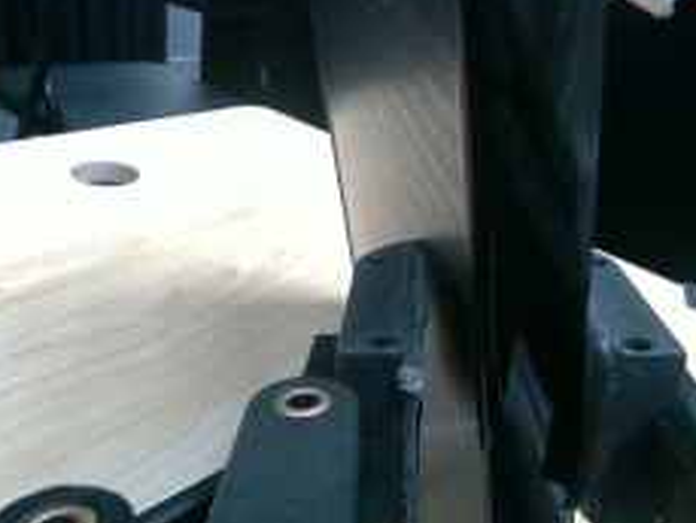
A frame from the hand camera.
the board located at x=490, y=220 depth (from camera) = 0.078 metres
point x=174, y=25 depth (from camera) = 2.552 metres
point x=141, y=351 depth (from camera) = 0.354 metres
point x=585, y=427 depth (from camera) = 0.080 metres
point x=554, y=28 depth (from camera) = 0.067 metres
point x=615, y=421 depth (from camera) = 0.075 metres
